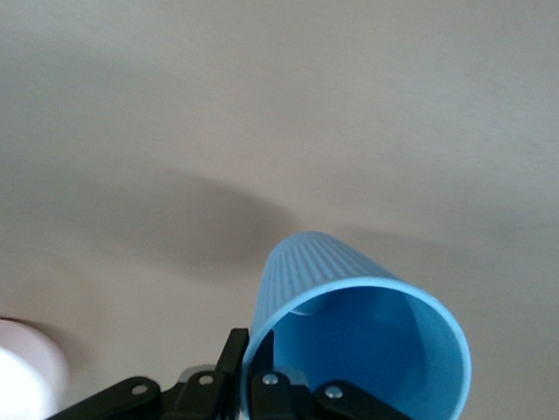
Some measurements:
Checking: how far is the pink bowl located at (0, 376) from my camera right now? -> 11.3 inches
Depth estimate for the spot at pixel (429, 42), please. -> 10.3 inches
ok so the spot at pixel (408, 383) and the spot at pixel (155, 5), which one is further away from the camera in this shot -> the spot at pixel (155, 5)
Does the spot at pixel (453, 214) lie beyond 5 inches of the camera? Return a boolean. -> true
